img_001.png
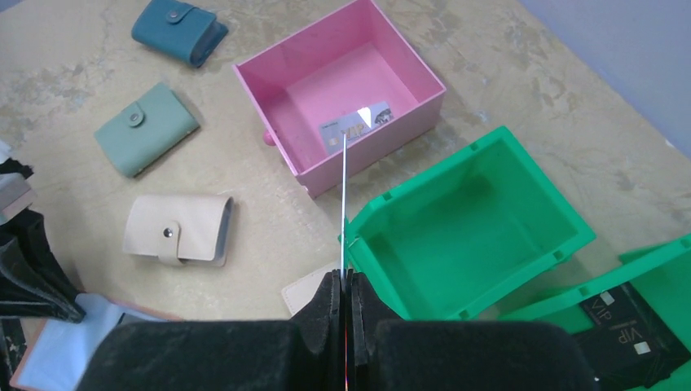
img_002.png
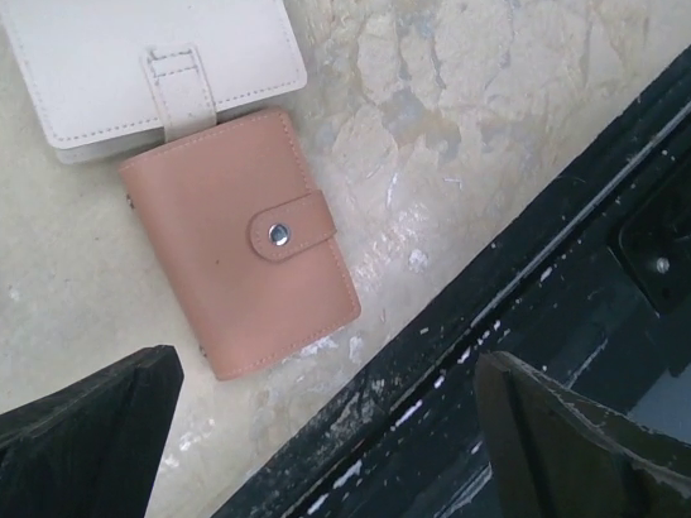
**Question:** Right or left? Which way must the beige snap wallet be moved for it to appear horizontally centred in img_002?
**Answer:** right

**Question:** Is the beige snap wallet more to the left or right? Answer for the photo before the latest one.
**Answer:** left

